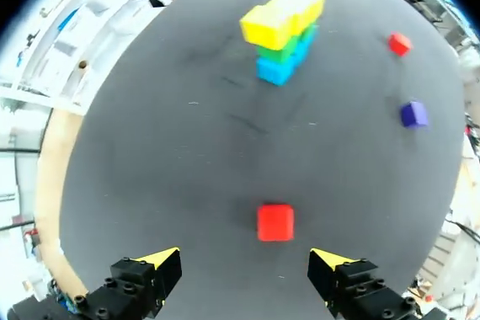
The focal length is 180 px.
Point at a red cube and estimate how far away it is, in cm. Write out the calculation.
Location: (275, 216)
Edges: (275, 205), (275, 241)
Span in pixels = 241 - 205 = 36 px
Real span ~ 3.4 cm
Distance = focal length * real span / span in pixels = 180 * 3.4 / 36 = 17.0 cm
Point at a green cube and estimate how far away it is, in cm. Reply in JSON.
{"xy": [280, 56], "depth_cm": 13.2}
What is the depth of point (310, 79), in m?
0.173
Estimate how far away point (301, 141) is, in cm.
18.0
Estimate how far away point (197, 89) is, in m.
0.193
